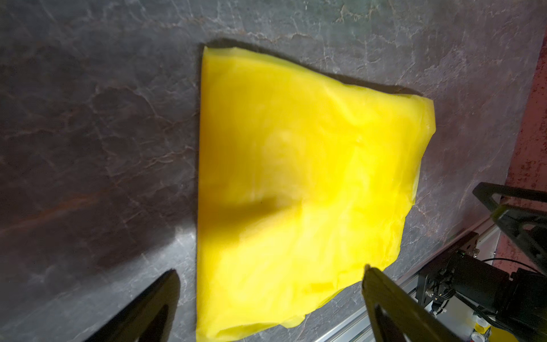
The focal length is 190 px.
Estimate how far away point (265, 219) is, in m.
0.129
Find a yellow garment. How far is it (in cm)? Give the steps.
Pixel: (312, 147)
Edges: (312, 310), (318, 74)
Apparent size = √((318 − 312)² + (310 − 74)²) = 236 px
Actual size ≈ 17.7 cm
Distance from the camera = focal length × actual size ÷ apparent size = 190 × 17.7 ÷ 236 = 14.2 cm
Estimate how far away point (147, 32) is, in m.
0.092
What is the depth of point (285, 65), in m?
0.117
